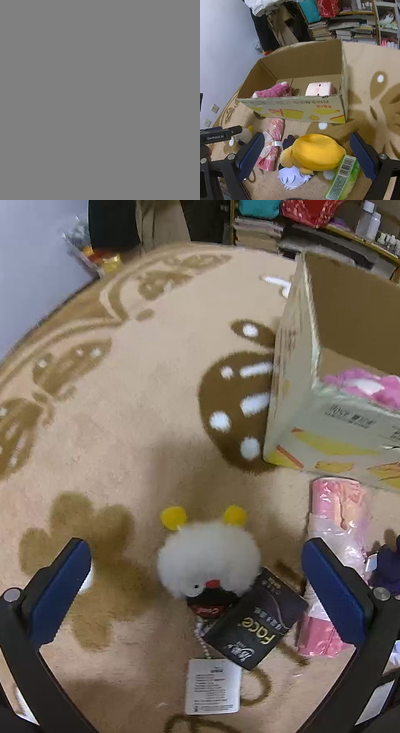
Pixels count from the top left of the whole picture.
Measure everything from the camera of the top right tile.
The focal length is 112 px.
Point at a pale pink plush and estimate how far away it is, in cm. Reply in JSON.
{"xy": [319, 90], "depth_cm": 21.8}
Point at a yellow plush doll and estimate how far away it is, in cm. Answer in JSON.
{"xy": [315, 154], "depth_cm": 15.0}
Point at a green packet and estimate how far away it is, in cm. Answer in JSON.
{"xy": [344, 177], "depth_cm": 12.6}
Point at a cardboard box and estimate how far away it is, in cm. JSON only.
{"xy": [296, 108], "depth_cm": 20.3}
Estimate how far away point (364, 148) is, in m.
0.08
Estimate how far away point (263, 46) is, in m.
1.07
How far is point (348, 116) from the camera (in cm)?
23.0
